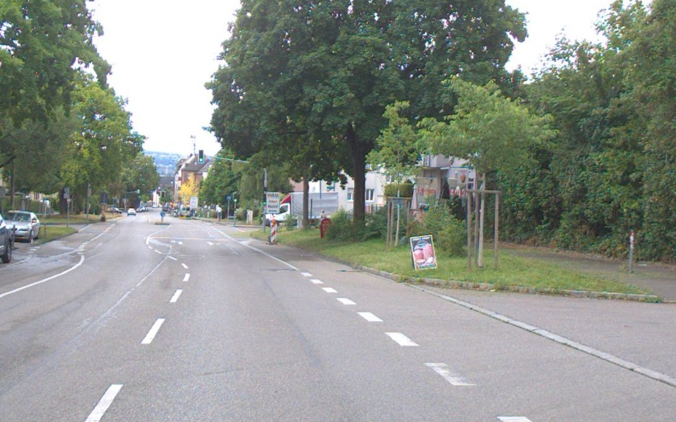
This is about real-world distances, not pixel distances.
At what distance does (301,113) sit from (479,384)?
37368 millimetres

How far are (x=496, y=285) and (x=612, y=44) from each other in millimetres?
10585

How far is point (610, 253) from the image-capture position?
97.4ft

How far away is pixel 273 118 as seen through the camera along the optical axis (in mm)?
46116

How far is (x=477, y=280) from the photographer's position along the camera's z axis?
22295mm

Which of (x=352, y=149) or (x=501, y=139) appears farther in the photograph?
(x=352, y=149)

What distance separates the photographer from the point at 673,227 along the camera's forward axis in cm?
2595

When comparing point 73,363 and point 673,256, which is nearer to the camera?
point 73,363

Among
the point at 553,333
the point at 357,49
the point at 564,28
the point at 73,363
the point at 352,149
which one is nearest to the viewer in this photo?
the point at 73,363

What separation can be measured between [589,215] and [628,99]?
5.99 metres

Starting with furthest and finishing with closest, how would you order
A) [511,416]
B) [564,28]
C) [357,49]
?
[357,49] → [564,28] → [511,416]

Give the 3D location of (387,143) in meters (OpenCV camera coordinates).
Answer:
(1.76, -2.30, 36.11)

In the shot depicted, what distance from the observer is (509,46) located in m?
45.4

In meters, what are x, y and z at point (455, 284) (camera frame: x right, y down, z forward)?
(2.66, 1.59, 22.91)

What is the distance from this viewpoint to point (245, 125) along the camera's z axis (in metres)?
42.4

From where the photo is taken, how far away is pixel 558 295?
1993 centimetres

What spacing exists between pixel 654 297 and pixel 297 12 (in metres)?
26.5

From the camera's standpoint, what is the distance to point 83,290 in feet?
66.4

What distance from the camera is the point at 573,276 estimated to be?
22332 millimetres

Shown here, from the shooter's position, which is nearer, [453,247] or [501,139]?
[501,139]

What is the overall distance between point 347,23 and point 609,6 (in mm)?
15757

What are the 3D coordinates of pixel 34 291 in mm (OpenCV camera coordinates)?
(-6155, 1561, 19932)

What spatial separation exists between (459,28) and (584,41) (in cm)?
903
